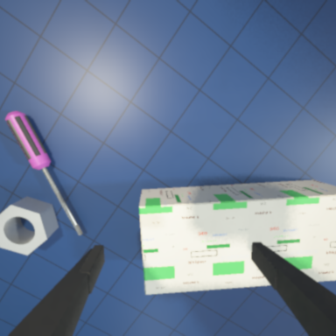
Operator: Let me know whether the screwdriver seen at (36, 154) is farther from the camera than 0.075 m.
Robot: yes
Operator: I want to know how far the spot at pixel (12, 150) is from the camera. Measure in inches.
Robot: Depth: 6 in.
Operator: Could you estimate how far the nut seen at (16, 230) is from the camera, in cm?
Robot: 16 cm.
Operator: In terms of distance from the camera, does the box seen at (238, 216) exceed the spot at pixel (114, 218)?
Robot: no
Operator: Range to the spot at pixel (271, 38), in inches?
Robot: 6 in, roughly.
